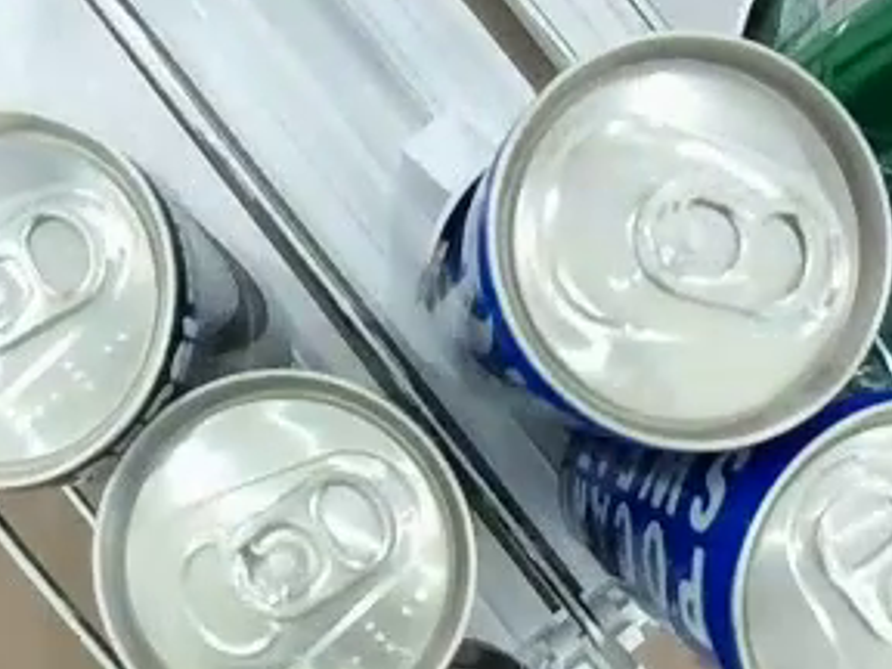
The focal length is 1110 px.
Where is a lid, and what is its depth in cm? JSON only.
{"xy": [692, 261], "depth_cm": 13.1}
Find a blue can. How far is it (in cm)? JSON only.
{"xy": [865, 565], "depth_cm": 13.6}
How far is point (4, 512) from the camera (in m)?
0.27
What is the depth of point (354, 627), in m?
0.15
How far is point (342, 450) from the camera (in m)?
0.15
